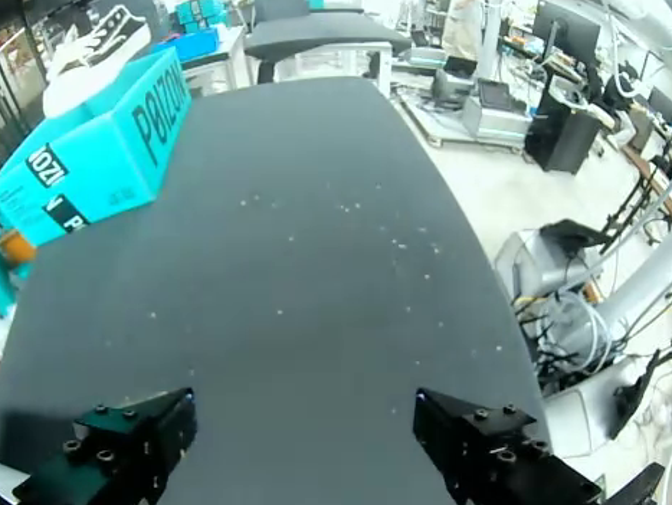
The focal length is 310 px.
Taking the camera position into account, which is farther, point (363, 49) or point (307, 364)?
point (363, 49)

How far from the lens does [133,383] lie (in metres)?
0.22

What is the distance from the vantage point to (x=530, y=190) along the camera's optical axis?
1.61 metres

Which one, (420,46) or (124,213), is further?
(420,46)

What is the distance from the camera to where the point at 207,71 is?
3.539 feet

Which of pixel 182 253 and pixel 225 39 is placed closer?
pixel 182 253

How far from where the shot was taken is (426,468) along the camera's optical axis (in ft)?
0.62

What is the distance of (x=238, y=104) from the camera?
1.883ft

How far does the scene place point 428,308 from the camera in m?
0.28

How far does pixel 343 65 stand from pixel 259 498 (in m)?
3.16

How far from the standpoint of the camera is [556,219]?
1.47m

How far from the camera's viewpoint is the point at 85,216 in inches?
13.76

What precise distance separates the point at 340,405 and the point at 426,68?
340.0 cm

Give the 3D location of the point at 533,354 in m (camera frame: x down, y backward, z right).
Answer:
(0.323, -0.849, 0.693)

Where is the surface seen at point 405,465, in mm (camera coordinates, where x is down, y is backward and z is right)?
(163, -191, 59)

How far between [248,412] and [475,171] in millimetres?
1831

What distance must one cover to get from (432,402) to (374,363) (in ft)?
0.52
